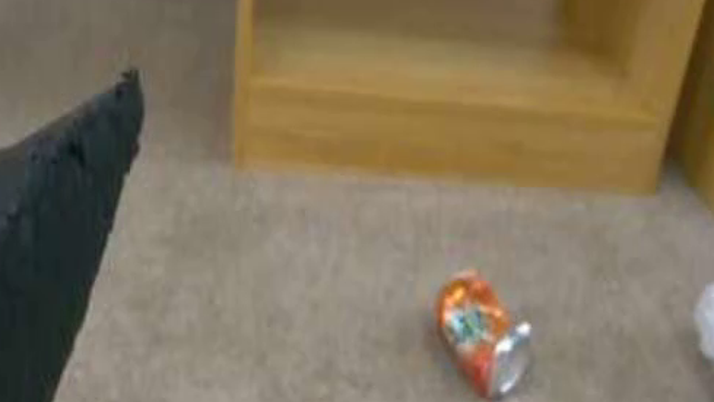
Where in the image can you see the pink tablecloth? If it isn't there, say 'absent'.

absent

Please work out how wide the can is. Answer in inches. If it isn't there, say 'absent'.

2.6 in

